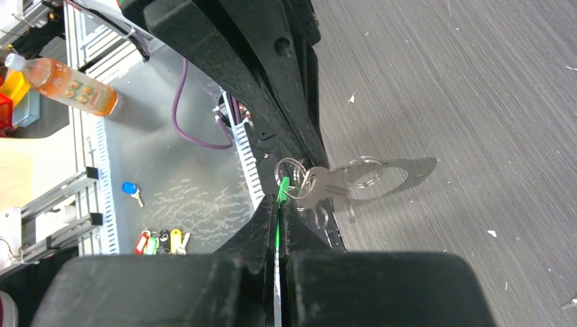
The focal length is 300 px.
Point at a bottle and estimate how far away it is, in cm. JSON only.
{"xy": [60, 83], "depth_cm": 60.9}
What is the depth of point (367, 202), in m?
0.451
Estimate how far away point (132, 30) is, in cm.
68.1
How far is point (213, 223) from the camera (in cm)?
54.8
